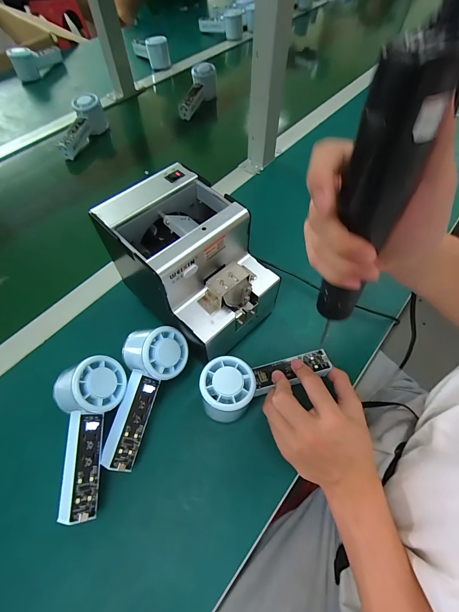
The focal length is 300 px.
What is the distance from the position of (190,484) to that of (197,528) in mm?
38

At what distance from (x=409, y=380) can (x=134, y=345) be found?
509 millimetres

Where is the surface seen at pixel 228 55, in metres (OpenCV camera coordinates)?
(-0.002, -0.770, 0.913)

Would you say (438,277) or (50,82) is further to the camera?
(50,82)

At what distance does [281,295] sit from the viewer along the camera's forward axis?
16.68 inches

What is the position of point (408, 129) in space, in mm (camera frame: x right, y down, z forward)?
(93, -91, 153)

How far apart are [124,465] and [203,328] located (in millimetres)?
158

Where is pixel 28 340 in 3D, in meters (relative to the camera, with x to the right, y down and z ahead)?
(-0.275, 0.048, 0.407)

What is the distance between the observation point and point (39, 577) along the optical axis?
27.4 centimetres

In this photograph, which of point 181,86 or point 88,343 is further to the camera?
point 181,86

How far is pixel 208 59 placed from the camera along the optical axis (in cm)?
85.9

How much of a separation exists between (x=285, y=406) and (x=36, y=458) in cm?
29.4

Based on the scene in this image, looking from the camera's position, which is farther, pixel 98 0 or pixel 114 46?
pixel 114 46

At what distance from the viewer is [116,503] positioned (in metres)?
0.301

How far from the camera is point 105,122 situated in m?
0.680

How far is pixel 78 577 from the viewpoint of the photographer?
272mm

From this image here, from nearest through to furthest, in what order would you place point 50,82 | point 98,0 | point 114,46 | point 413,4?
1. point 98,0
2. point 114,46
3. point 50,82
4. point 413,4

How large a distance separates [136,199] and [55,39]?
1.016 meters

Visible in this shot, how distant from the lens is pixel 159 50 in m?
0.806

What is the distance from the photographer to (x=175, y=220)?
0.332 m

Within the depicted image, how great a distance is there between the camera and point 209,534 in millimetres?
288

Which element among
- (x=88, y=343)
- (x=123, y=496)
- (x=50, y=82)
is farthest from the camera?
(x=50, y=82)

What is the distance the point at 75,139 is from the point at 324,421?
2.280 feet
